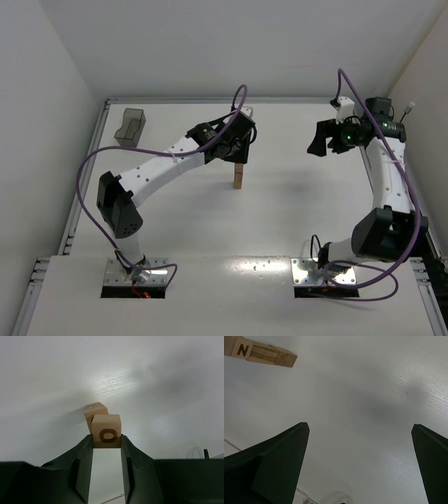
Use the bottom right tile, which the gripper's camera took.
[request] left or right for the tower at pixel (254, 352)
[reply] left
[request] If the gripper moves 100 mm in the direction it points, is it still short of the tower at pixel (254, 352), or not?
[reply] yes
